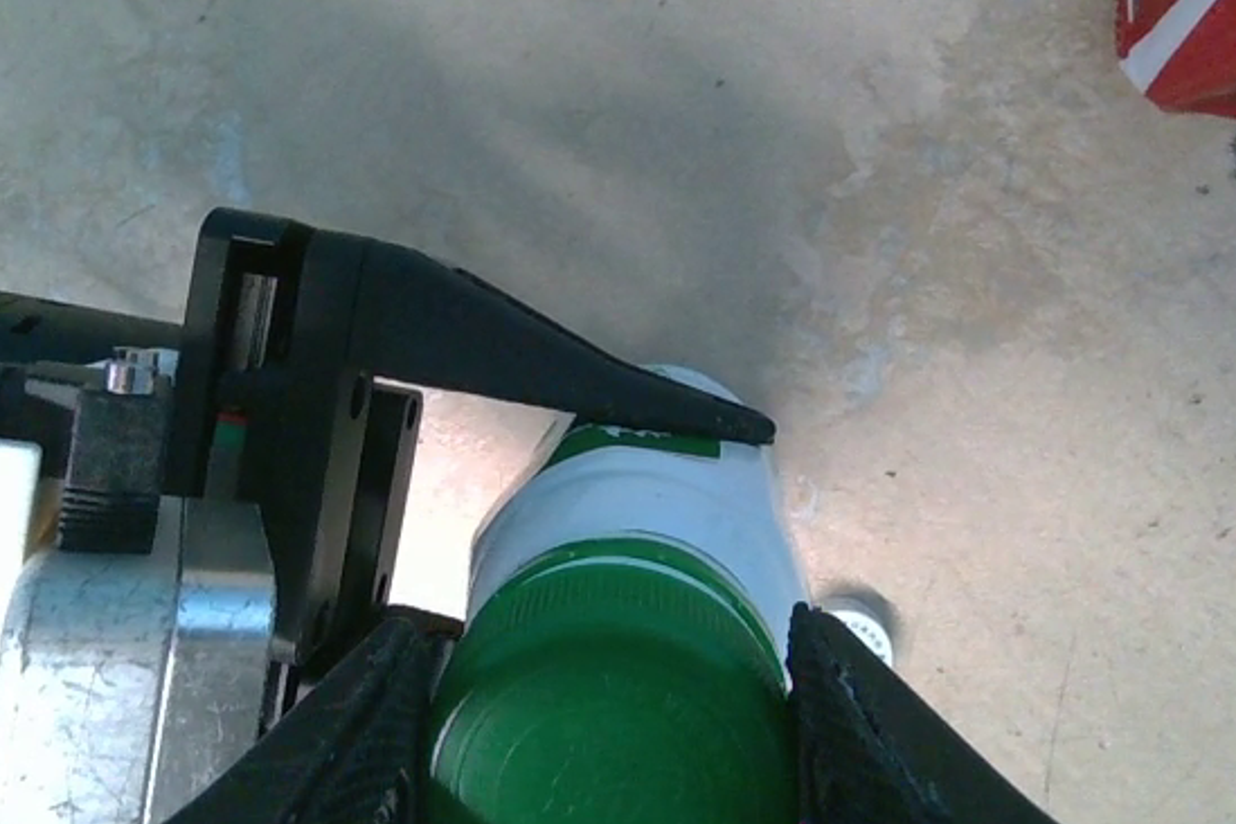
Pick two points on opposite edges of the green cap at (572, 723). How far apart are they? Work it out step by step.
True size ≈ 3.6 cm
Endpoints: (433, 723), (791, 723)
Apparent size = 791 - 433 = 358 px
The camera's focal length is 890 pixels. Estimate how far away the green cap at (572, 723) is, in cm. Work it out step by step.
Depth = focal length × true size / apparent size = 890 × 3.6 / 358 = 8.9 cm
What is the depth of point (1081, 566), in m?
0.28
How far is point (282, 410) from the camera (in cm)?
13.3
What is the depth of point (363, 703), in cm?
7.3
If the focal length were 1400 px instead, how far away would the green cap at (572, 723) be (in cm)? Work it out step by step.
Depth = focal length × true size / apparent size = 1400 × 3.6 / 358 = 14.1 cm
